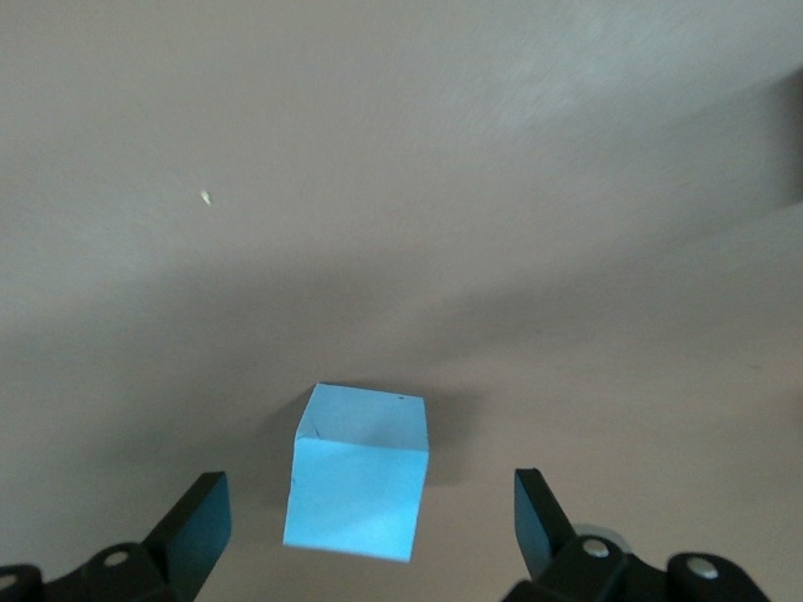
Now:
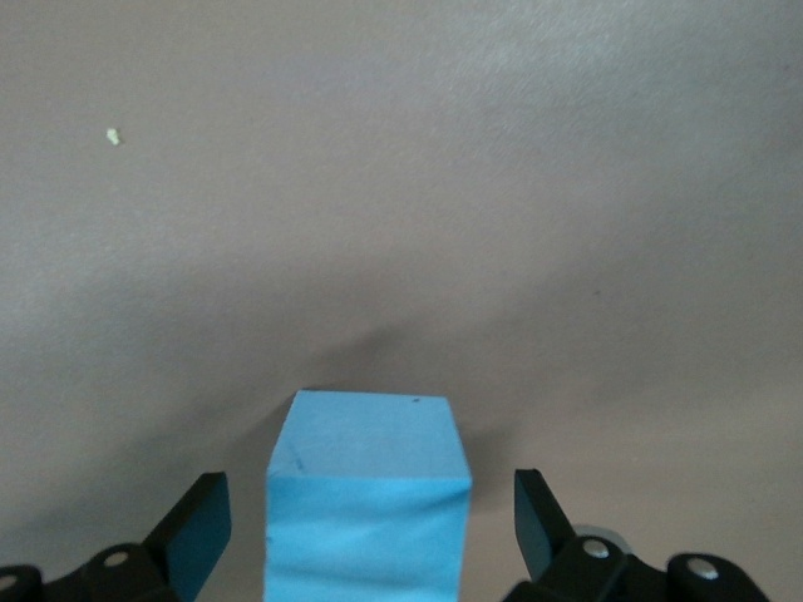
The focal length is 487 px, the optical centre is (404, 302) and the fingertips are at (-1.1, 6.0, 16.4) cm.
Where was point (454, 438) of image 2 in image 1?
[424, 425]
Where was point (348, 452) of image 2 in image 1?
[350, 428]
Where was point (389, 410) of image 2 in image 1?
[381, 403]
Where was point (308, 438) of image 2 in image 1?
[323, 416]
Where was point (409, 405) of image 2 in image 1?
[396, 401]
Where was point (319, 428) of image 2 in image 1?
[331, 410]
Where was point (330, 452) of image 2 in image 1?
[338, 426]
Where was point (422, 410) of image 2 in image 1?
[404, 405]
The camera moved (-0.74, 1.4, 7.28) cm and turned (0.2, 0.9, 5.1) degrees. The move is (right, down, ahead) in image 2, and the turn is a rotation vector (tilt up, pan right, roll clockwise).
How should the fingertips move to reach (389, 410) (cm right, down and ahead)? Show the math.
Match in image 1: (381, 403)
Lens distortion: small
Corrected for the turn = (381, 403) rotated by (-0.2, -0.9, -5.1) degrees = (382, 407)
Disparity in x = 382 - 389 = -7 px, too small to triangulate
Depth ≈ 17.8 cm
Right of the camera = (x - centre x) * depth / focal length = (389 - 404) * 17.8 / 487 = -0.5 cm
Down from the camera = (y - centre y) * depth / focal length = (410 - 302) * 17.8 / 487 = 3.9 cm
Offset = (right, down, depth) - fingertips = (-0.5, 3.9, 17.8) - (-1.1, 6.0, 16.4) = (0.6, -2.1, 1.4) cm
If I closed now, would that point be between the fingertips? no
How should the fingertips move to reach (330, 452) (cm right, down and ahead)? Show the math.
Match in image 1: (338, 426)
Lens distortion: small
Corrected for the turn = (338, 426) rotated by (-0.2, -0.9, -5.1) degrees = (342, 434)
Disparity in y = 434 - 452 = -18 px
Pixels from centre = 434 - 302 = 132 px
Depth = (focal length * move down - pixels from centre * move ahead) / disparity = (487 * 1.4 - 132 * 7.28) / (-18) = (681.8 - 960.96) / (-18) = -279.16 / (-18) = 15.5 cm
Right of the camera = (x - centre x) * depth / focal length = (330 - 404) * 15.5 / 487 = -2.4 cm
Down from the camera = (y - centre y) * depth / focal length = (452 - 302) * 15.5 / 487 = 4.8 cm
Offset = (right, down, depth) - fingertips = (-2.4, 4.8, 15.5) - (-1.1, 6.0, 16.4) = (-1.3, -1.2, -0.9) cm
If I closed now, would that point be between the fingertips? maybe
